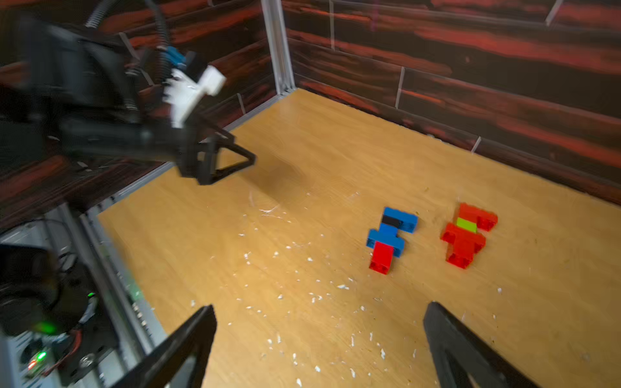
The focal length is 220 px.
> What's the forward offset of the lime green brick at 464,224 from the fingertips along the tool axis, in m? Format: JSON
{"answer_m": 0.270}
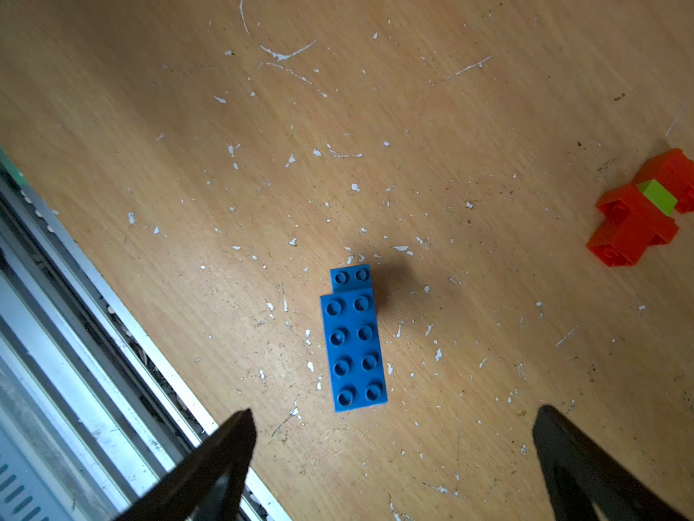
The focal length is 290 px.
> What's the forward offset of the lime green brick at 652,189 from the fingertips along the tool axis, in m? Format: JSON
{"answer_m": 0.214}
